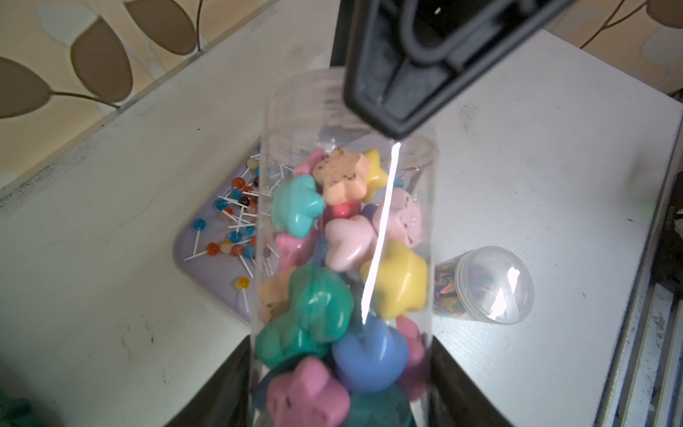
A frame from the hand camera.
Prompt: How far is the point at [602, 348] from where the picture was taken?
Response: around 28.3 cm

Prompt: How far do you reckon the point at [243, 84] is from the point at [590, 43]?
Response: around 69.9 cm

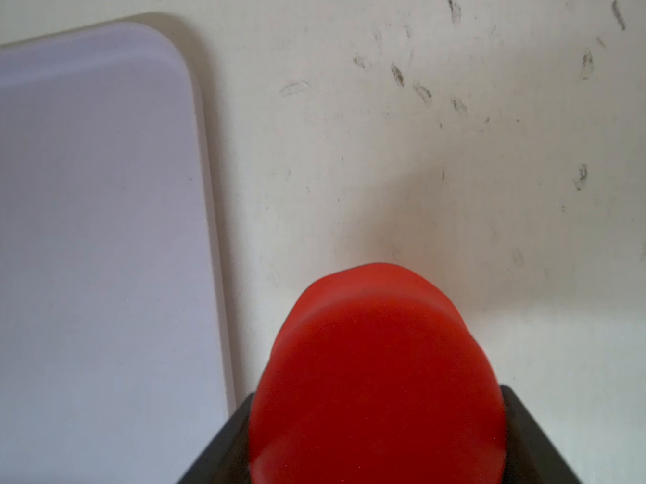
Prompt: How far is the point at [9, 237] from where the picture was taken?
Response: around 19.2 cm

Prompt: How far do you reckon the point at [562, 177] is from the point at [153, 234]?
Response: around 19.5 cm

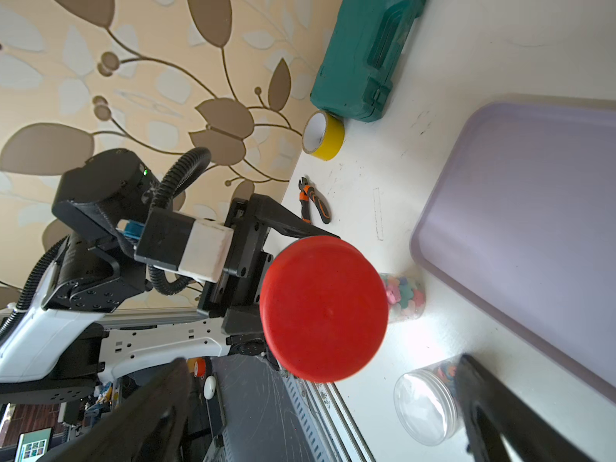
Prompt: How far is the point at [218, 84] from where the picture was taken?
Response: around 57.8 cm

Prompt: How far do you reckon the point at [580, 167] is from the point at [317, 375]?
Response: around 32.0 cm

